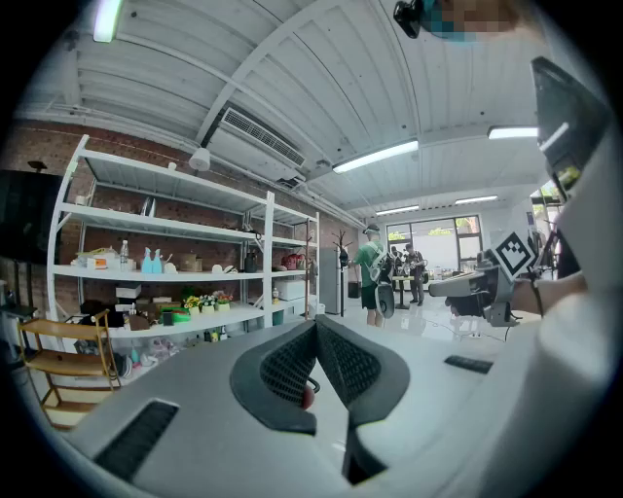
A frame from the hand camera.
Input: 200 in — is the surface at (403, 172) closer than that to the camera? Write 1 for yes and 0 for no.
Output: 1
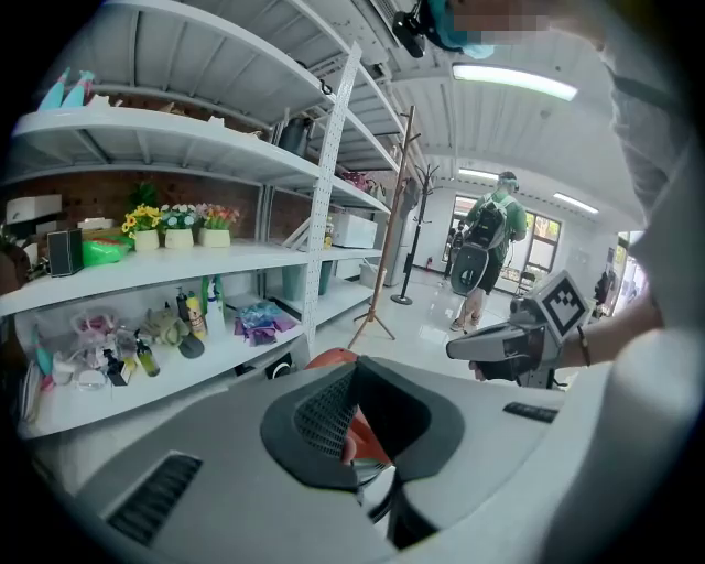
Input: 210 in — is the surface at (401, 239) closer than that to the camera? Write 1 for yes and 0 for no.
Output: 1
